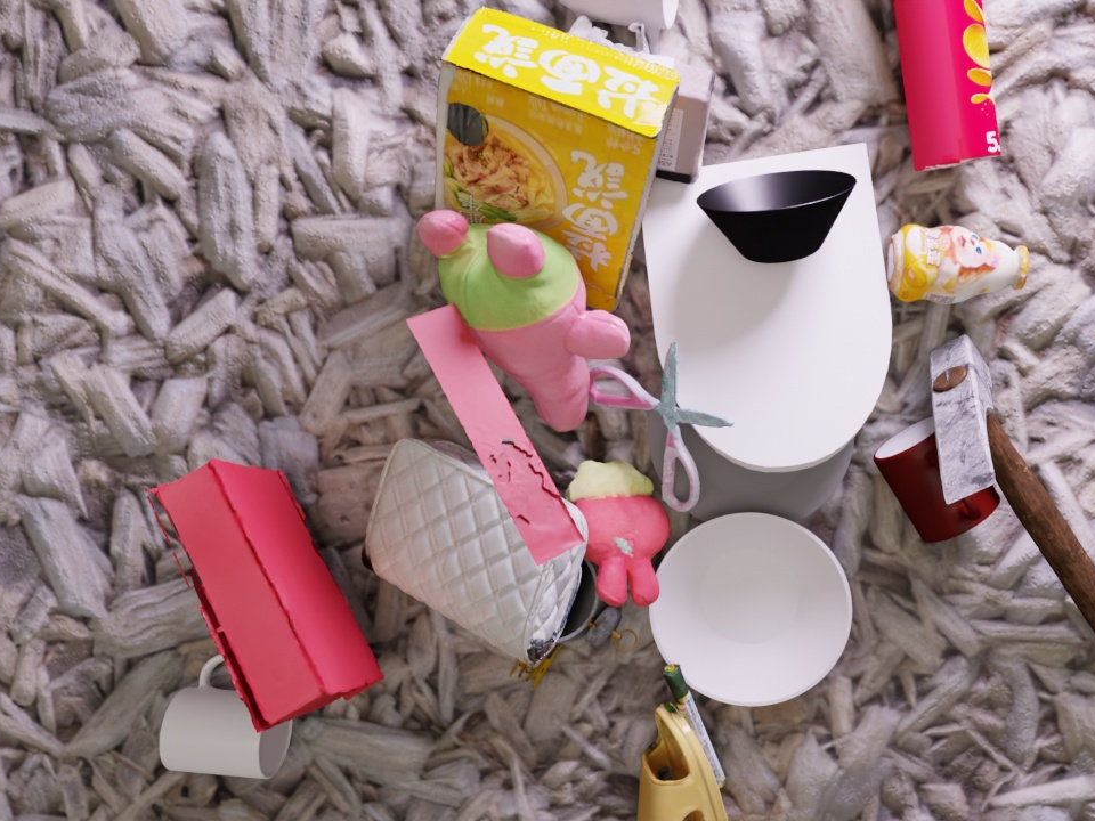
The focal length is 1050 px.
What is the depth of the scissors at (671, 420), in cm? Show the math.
Opposite edges: (589, 361), (691, 509)
Real size parallel to the image plane ≈ 14.9 cm
Size in the image = √((691 − 589)² + (509 − 361)²) = 180 px
Depth = focal length × real size / size in the image = 1050 × 14.9 / 180 = 86.9 cm
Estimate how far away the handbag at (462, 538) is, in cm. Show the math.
Opposite edges: (378, 483), (571, 606)
Real size parallel to the image plane ≈ 19.1 cm
Size in the image = √((571 − 378)² + (606 − 483)²) = 229 px
Depth = focal length × real size / size in the image = 1050 × 19.1 / 229 = 87.6 cm
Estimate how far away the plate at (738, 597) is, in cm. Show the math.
Opposite edges: (648, 608), (853, 608)
Real size parallel to the image plane ≈ 18.0 cm
Size in the image = 853 − 648 = 205 px
Depth = focal length × real size / size in the image = 1050 × 18.0 / 205 = 92.2 cm
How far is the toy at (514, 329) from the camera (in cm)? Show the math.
Opposite edges: (426, 214), (585, 418)
Real size parallel to the image plane ≈ 20.7 cm
Size in the image = √((585 − 426)² + (418 − 214)²) = 259 px
Depth = focal length × real size / size in the image = 1050 × 20.7 / 259 = 83.9 cm
